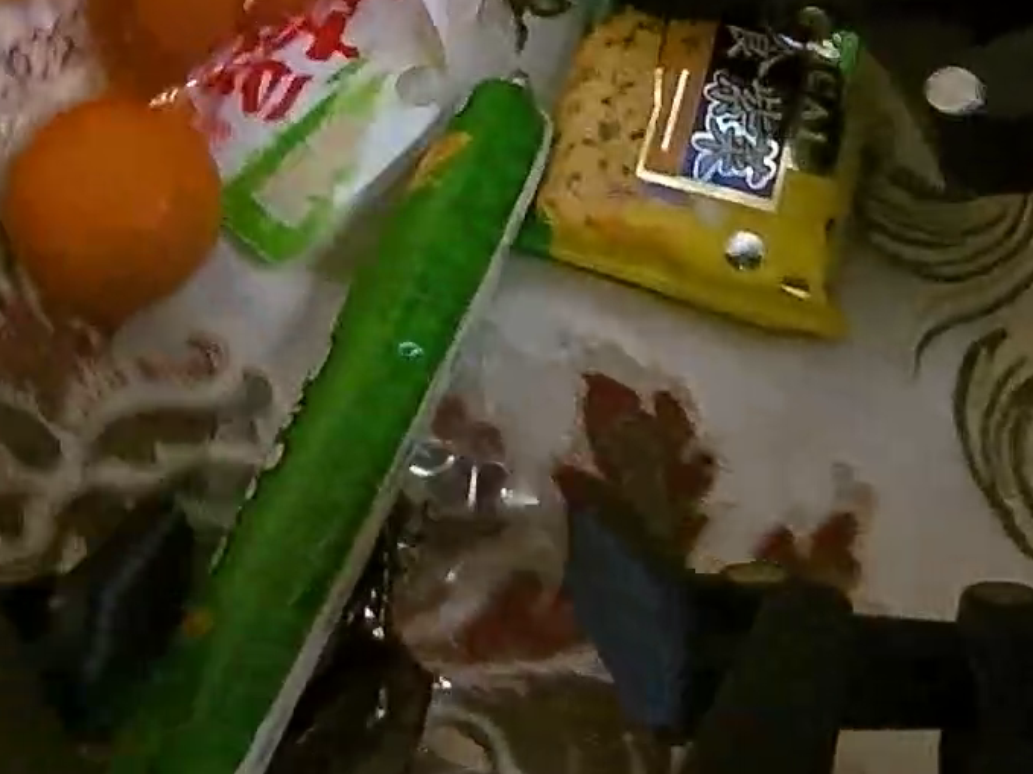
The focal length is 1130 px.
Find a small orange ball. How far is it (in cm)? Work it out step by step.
Location: (108, 201)
Opposite edges: (49, 119), (176, 288)
Size in pixels = sqrt((176 - 49)^2 + (288 - 119)^2) = 211 px
Physical size: about 3.2 cm
Depth = focal length * physical size / size in pixels = 1130 * 3.2 / 211 = 17.1 cm
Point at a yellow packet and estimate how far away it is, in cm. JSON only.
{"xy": [712, 174], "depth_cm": 17.4}
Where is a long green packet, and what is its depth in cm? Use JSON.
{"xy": [362, 402], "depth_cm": 14.9}
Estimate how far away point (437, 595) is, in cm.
16.3
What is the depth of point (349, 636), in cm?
15.9
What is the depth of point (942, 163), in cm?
13.4
